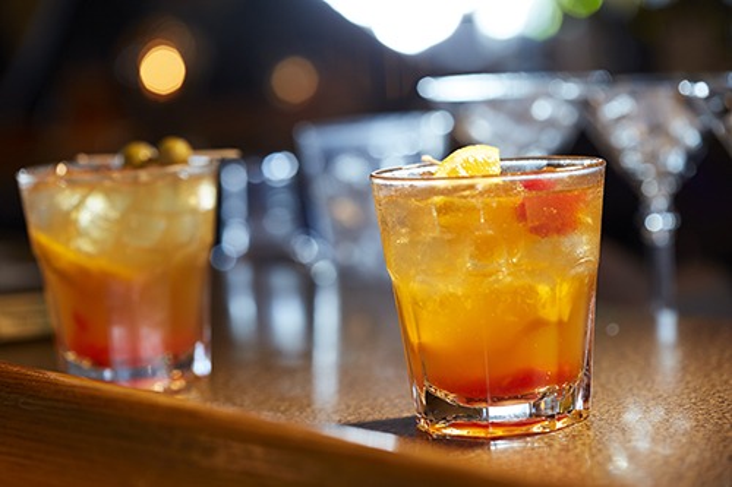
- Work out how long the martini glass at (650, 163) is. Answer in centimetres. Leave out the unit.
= 14.8
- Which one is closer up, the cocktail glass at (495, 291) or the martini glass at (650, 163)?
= cocktail glass
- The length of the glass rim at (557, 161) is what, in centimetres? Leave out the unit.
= 9.1
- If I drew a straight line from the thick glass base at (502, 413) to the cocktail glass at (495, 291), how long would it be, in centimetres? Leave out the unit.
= 4.6
